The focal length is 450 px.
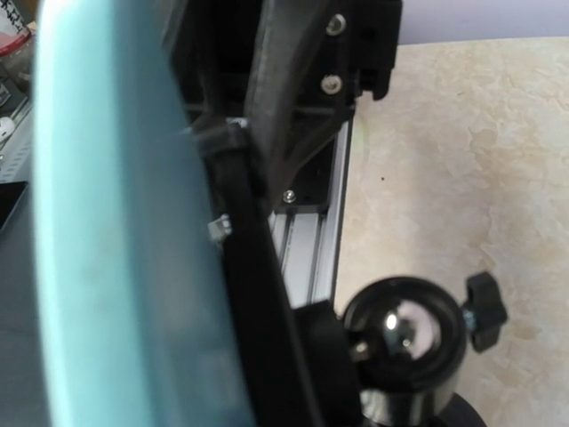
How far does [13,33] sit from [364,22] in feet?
2.38

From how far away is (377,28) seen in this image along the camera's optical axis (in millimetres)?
147

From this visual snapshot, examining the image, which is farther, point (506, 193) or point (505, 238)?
point (506, 193)

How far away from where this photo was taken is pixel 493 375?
0.922 feet

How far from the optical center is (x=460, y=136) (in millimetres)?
426

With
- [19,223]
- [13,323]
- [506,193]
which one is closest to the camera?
[506,193]

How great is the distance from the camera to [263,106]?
0.10 metres

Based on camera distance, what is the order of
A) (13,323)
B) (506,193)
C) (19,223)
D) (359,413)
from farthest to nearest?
(19,223) > (13,323) > (506,193) > (359,413)

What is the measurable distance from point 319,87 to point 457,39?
512 millimetres

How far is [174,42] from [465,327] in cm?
9.5

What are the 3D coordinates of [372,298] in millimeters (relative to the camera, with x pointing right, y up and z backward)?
(20, -18, -96)

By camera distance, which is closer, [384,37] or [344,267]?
[384,37]

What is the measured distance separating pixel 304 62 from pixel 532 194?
1.098 feet

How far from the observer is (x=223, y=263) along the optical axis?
86 millimetres

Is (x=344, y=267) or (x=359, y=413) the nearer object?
(x=359, y=413)

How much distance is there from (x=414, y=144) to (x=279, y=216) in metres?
0.15

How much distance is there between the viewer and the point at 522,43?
1.637 feet

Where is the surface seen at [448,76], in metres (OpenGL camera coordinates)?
(0.193, 0.158, -0.490)

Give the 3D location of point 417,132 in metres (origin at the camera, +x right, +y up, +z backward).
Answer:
(0.139, 0.083, -0.445)

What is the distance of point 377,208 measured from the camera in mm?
397

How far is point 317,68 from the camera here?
140mm

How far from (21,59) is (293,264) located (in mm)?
631

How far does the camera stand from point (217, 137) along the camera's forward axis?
0.313 feet
